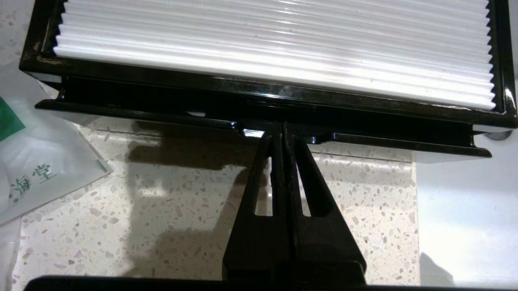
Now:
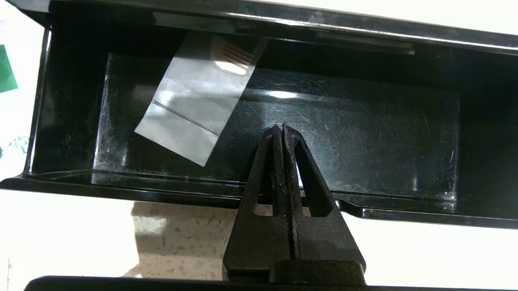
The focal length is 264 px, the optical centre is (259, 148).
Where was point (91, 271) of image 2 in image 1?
out of view
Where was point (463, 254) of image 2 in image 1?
[416, 279]
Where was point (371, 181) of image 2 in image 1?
hidden
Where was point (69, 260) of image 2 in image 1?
out of view
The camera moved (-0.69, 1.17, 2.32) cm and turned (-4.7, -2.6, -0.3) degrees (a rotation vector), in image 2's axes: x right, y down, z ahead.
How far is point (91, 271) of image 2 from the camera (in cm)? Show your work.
Match in image 1: out of view, so can't triangulate
Estimated depth ≈ 13.5 cm
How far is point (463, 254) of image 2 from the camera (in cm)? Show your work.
Match in image 1: (416, 279)
Lens distortion: small
Corrected for the turn = (416, 279) rotated by (4.7, 2.6, 0.3) degrees = (426, 257)
Shift in x = 426 − 463 = -37 px
Pixels from centre = 426 − 259 = 167 px
Depth = (focal length × move right − pixels from centre × move ahead) / shift = (264 × (-0.69) − 167 × 2.32) / (-37) = (-182.16 − 387.44) / (-37) = -569.6 / (-37) = 15.4 cm
